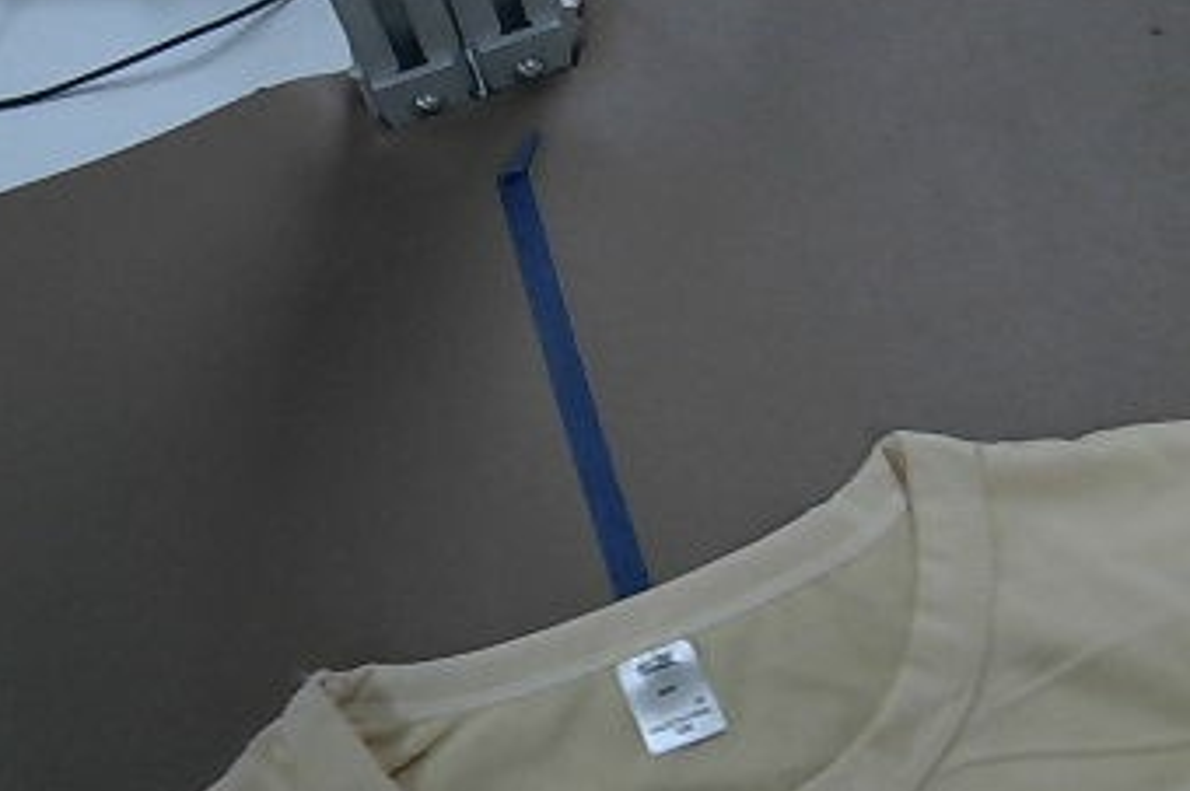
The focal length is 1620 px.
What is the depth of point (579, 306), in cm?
46.5
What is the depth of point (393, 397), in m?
0.469
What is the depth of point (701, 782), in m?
0.404
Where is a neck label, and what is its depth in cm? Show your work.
Location: (680, 701)
Opposite edges: (651, 648), (691, 745)
Apparent size = sqrt((691 - 651)^2 + (745 - 648)^2) = 105 px
Actual size: about 2.6 cm
Distance = focal length * actual size / apparent size = 1620 * 2.6 / 105 = 40.1 cm
